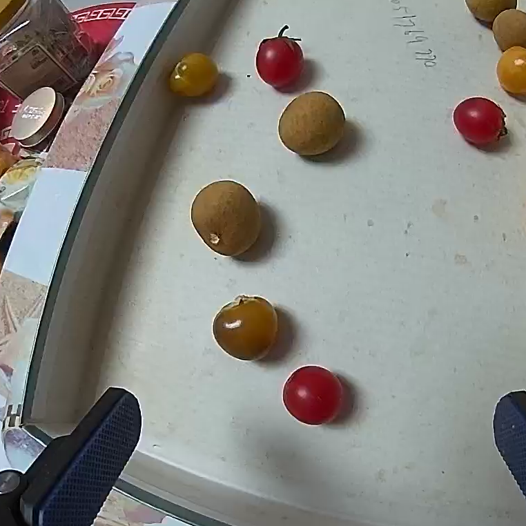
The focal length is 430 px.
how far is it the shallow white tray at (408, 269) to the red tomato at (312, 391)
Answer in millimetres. ~58mm
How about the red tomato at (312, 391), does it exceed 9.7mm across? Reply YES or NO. YES
